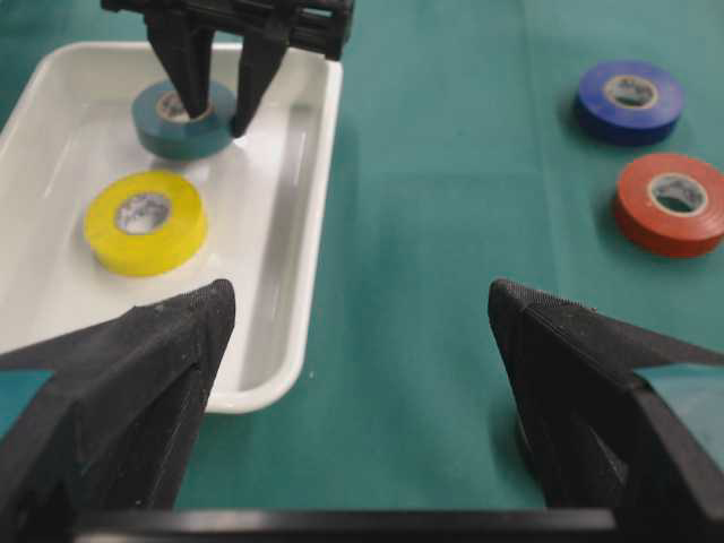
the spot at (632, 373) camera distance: 0.102 metres.
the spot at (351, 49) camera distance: 0.596 metres.
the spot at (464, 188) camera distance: 0.499 metres.
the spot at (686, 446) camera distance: 0.089 metres.
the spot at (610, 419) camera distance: 0.106 metres.
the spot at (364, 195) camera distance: 0.499 metres.
